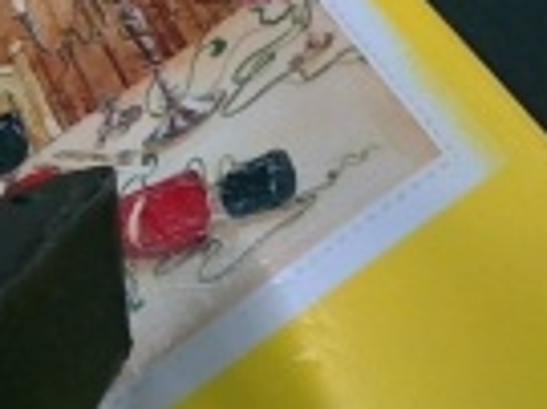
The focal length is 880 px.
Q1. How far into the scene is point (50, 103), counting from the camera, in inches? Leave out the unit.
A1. 5.4

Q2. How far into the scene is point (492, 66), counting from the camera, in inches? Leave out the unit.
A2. 5.3

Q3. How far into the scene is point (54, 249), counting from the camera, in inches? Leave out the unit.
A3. 3.2

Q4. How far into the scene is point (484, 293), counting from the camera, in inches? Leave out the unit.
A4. 4.4

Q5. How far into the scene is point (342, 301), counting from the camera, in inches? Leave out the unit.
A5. 4.6

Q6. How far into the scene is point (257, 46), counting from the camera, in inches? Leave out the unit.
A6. 5.4

